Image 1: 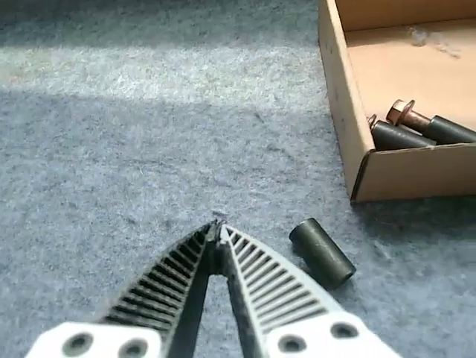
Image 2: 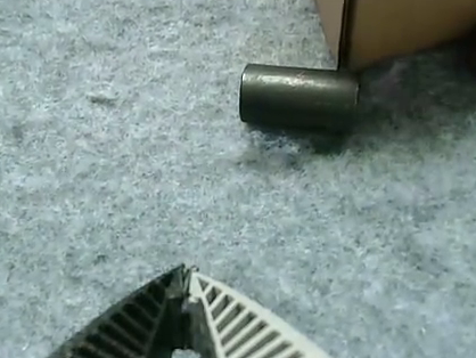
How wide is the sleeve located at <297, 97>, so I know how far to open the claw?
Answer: About 0.7 in.
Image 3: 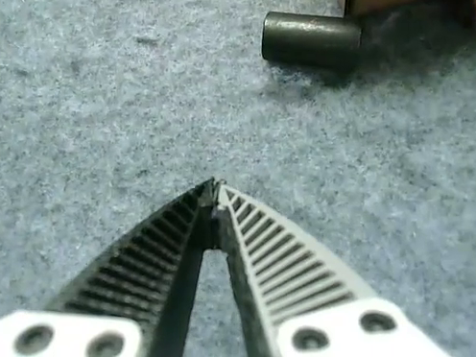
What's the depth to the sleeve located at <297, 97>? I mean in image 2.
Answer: It's roughly 5.9 in from the lens.
